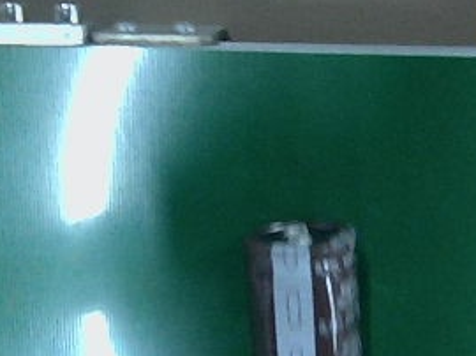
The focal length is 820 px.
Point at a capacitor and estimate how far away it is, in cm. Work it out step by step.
Location: (302, 263)
Endpoints: (253, 329), (358, 323)
Apparent size = sqrt((358 - 253)^2 + (329 - 323)^2) = 105 px
True size ≈ 3.0 cm
Depth = focal length * true size / apparent size = 820 * 3.0 / 105 = 23.4 cm
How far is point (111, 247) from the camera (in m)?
0.227
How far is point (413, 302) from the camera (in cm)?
23.2
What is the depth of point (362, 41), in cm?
28.3
